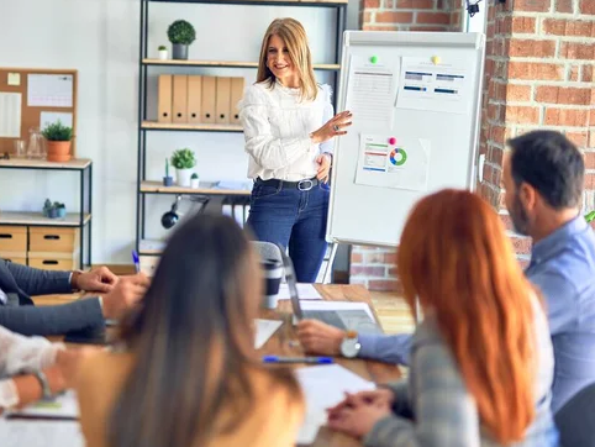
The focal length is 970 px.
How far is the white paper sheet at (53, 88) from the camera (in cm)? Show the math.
Edges: (26, 90), (72, 90)
Physical size ~ 28.1 cm
Apparent size = 72 - 26 = 46 px
Depth = focal length * physical size / apparent size = 970 * 28.1 / 46 = 592.5 cm
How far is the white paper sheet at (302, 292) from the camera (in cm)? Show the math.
Edges: (278, 296), (322, 296)
Physical size ~ 12.5 cm
Apparent size = 322 - 278 = 44 px
Depth = focal length * physical size / apparent size = 970 * 12.5 / 44 = 275.6 cm
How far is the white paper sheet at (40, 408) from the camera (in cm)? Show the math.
Edges: (8, 414), (78, 417)
Physical size ~ 12.8 cm
Apparent size = sqrt((78 - 8)**2 + (417 - 414)**2) = 70 px
Depth = focal length * physical size / apparent size = 970 * 12.8 / 70 = 177.4 cm
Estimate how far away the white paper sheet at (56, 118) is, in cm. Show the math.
Edges: (39, 120), (72, 119)
Physical size ~ 20.2 cm
Apparent size = sqrt((72 - 39)**2 + (120 - 119)**2) = 33 px
Depth = focal length * physical size / apparent size = 970 * 20.2 / 33 = 593.8 cm
